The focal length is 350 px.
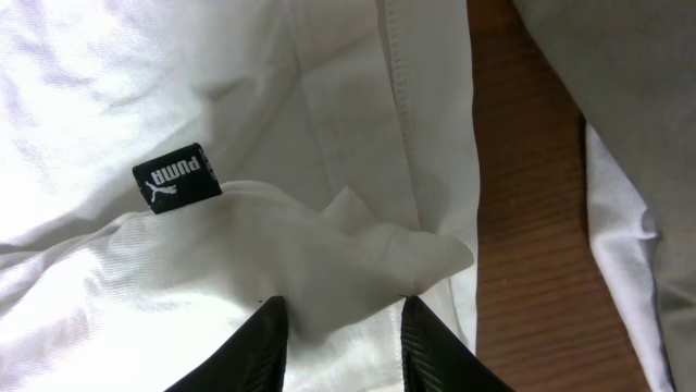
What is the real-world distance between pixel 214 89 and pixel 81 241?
2.63 inches

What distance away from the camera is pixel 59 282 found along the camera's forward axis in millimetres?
114

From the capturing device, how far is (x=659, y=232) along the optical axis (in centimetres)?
10.6

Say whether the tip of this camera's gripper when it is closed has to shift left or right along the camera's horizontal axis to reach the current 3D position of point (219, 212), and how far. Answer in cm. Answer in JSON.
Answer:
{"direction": "left", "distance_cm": 4.0}

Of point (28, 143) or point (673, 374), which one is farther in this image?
point (673, 374)

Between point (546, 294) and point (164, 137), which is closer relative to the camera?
point (164, 137)

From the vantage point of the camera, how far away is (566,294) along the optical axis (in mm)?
130

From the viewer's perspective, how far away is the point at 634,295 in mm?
124

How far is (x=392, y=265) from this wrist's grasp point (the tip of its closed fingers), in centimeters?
2.8

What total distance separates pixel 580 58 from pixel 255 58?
0.094m

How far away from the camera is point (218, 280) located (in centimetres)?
11.4

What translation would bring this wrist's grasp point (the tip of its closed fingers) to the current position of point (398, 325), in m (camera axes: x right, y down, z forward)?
(0.020, 0.012, 0.032)

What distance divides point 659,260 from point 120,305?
0.176 m

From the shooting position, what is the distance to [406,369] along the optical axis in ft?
0.290

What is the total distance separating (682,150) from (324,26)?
10.7 centimetres

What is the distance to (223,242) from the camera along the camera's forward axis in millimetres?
114

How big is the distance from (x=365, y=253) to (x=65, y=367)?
11.2 centimetres

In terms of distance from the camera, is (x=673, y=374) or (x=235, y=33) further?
(x=673, y=374)

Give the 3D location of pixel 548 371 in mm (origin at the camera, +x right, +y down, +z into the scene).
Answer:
(81, 70, 138)

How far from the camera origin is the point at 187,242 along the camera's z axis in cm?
11.3

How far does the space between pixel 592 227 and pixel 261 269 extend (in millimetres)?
113

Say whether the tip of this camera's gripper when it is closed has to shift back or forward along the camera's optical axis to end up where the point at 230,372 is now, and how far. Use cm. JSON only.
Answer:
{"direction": "back", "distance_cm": 3.7}

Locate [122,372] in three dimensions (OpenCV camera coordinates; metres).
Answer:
(-0.079, 0.063, 0.124)

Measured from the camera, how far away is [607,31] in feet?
0.316

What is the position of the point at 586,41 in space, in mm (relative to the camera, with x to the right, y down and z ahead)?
(68, -43, 99)
